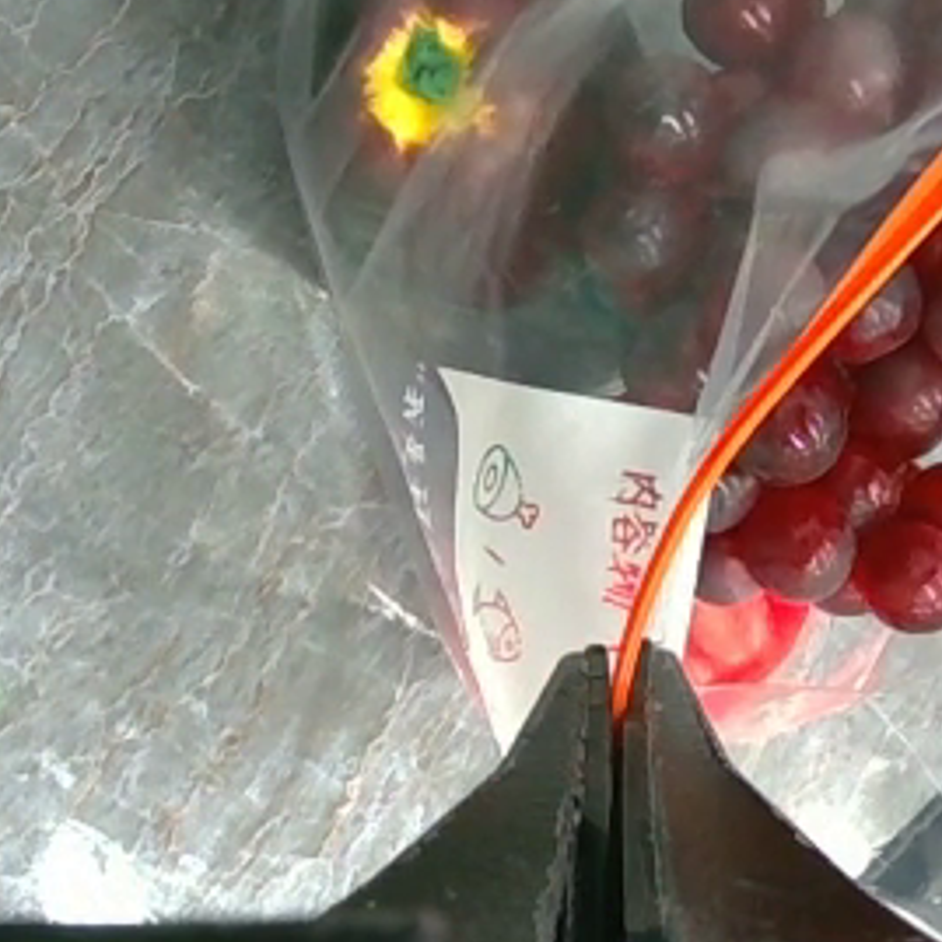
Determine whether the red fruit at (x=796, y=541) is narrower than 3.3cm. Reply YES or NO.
YES
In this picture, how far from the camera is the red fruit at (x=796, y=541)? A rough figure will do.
about 23cm
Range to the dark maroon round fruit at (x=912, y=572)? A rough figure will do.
about 22cm
